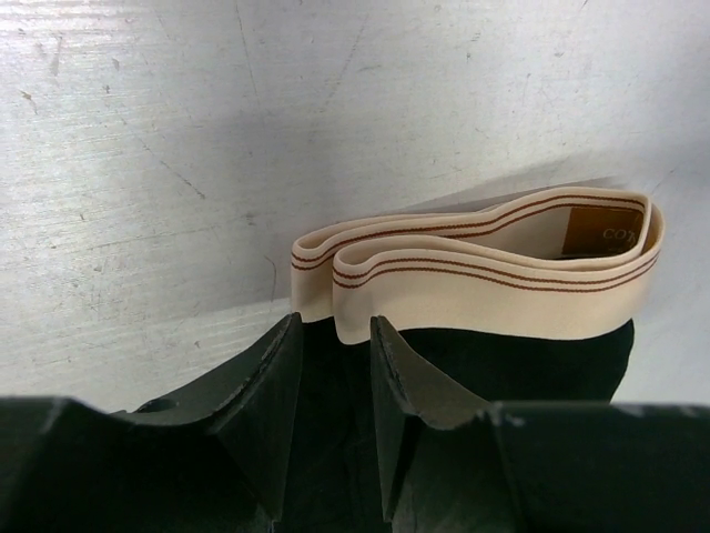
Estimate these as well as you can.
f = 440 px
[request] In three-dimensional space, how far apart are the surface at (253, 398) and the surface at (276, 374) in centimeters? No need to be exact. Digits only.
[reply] 2
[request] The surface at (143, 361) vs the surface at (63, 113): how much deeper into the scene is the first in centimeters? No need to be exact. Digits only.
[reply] 5
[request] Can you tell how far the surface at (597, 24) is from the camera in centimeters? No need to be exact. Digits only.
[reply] 14
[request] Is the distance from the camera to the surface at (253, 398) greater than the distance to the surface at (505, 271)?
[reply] nope
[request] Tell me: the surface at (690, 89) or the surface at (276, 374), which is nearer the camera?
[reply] surface at (276, 374)
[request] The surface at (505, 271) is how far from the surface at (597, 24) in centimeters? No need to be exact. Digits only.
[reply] 9
